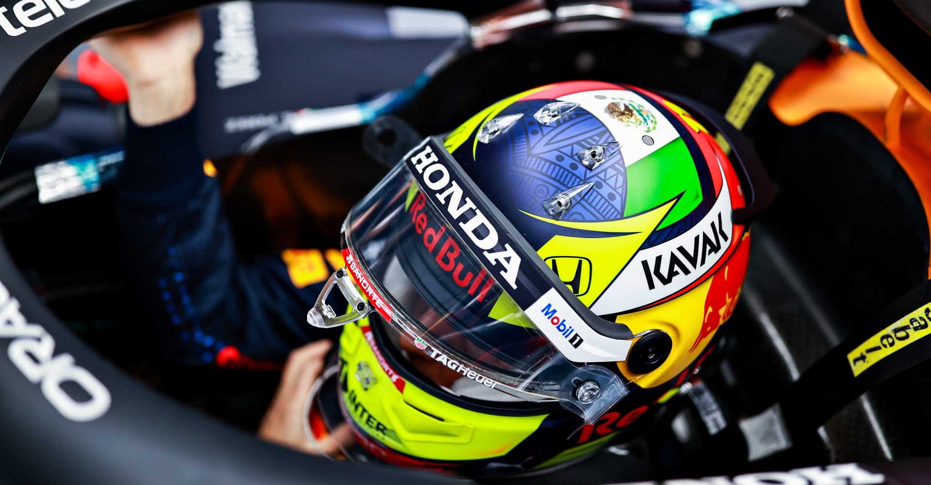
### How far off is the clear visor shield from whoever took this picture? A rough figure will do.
655 mm

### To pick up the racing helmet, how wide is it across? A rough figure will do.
221 mm

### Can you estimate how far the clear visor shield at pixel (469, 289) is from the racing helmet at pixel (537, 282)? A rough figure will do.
53 mm

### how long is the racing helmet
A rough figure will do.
322 mm

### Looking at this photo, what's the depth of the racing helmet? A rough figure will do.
620 mm

